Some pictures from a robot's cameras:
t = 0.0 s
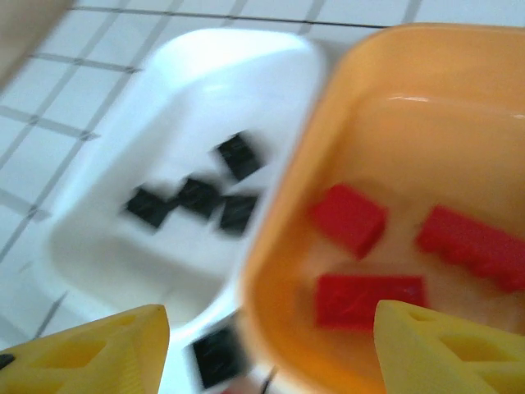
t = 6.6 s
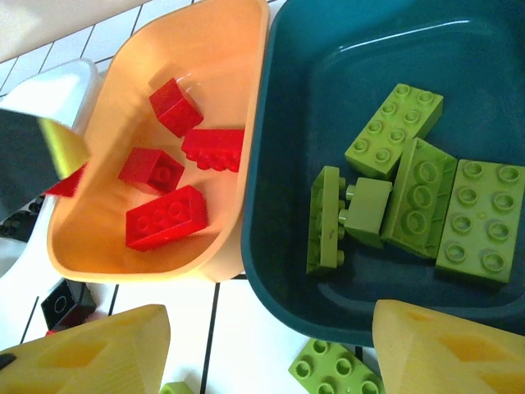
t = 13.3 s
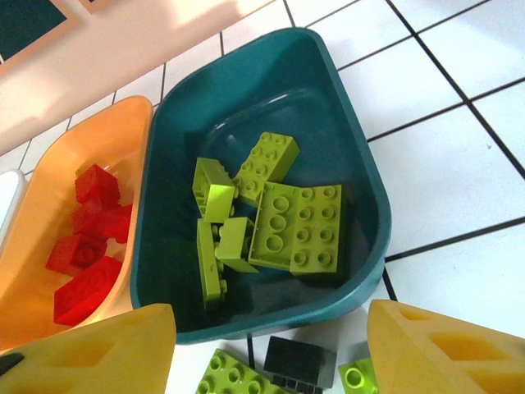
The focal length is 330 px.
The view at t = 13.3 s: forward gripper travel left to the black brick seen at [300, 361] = 49 millimeters
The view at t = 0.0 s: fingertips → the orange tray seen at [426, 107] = 239 millimeters
